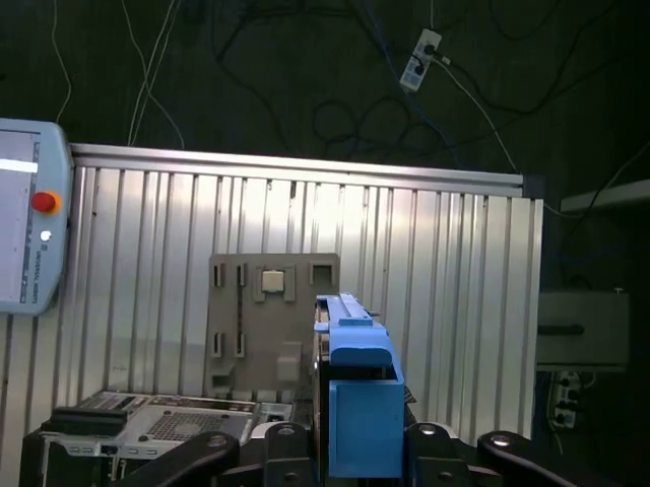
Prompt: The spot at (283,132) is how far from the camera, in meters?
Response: 1.501

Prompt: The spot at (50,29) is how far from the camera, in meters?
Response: 1.508

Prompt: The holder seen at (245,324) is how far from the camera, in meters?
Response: 0.641

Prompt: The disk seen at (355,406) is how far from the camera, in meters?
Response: 0.116

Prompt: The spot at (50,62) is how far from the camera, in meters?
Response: 1.503

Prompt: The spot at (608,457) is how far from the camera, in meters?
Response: 1.475

